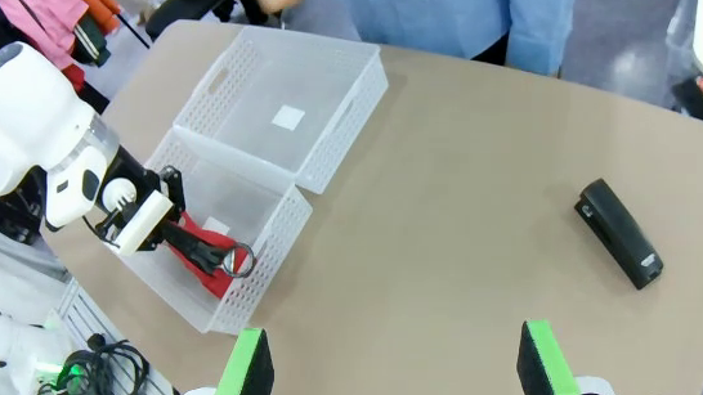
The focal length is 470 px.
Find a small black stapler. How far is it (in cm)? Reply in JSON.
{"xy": [600, 207], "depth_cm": 43.7}
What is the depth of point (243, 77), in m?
0.763
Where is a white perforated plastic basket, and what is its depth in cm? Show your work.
Location: (286, 101)
Edge pixels: (239, 171), (322, 36)
Size in pixels = √((322 − 239)² + (171 − 36)²) = 158 px
Physical size ≈ 23.3 cm
Distance = focal length × physical size ÷ size in pixels = 470 × 23.3 ÷ 158 = 69.3 cm
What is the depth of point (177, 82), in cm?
87.0
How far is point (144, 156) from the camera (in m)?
0.801
